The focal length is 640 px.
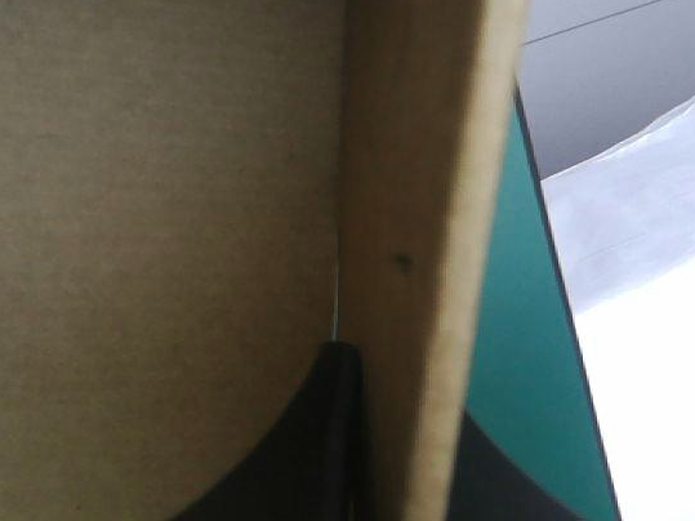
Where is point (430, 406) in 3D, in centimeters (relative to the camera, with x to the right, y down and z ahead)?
(0.8, 1.4, 6.3)

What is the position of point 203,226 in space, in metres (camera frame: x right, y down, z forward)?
(-0.032, -0.008, 0.141)

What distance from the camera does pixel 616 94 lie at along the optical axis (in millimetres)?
436

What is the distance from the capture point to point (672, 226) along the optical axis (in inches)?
15.03

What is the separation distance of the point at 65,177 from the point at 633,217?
0.35 metres

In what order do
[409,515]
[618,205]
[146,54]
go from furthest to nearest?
[618,205] → [146,54] → [409,515]

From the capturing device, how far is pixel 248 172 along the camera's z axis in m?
0.14

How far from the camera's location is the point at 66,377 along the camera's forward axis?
147mm

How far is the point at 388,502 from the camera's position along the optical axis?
0.252ft

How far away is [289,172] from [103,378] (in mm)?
63

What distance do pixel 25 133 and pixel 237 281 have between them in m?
0.05

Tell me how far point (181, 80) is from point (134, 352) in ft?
0.20

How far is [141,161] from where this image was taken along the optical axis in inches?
5.39

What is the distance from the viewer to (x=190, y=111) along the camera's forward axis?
13.5 cm

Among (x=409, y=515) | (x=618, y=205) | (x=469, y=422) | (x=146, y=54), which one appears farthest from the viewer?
(x=618, y=205)

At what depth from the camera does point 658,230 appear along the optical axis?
38.3 cm

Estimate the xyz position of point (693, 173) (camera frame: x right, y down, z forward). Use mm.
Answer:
(224, -57, 407)

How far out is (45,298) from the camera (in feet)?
0.47

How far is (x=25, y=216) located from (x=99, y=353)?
34 mm

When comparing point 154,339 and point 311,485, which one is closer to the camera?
point 311,485

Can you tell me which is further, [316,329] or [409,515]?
[316,329]

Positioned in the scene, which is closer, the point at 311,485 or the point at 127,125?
the point at 311,485

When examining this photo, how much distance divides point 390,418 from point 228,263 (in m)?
0.08
